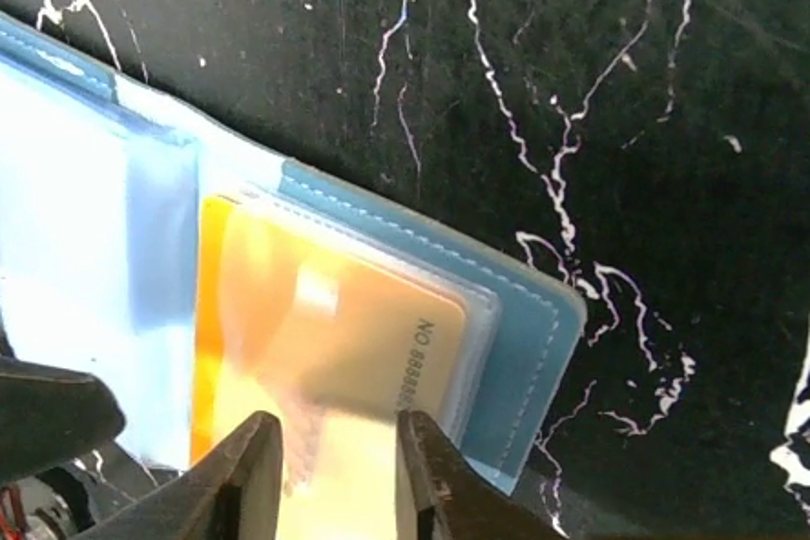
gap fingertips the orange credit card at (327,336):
0.017m
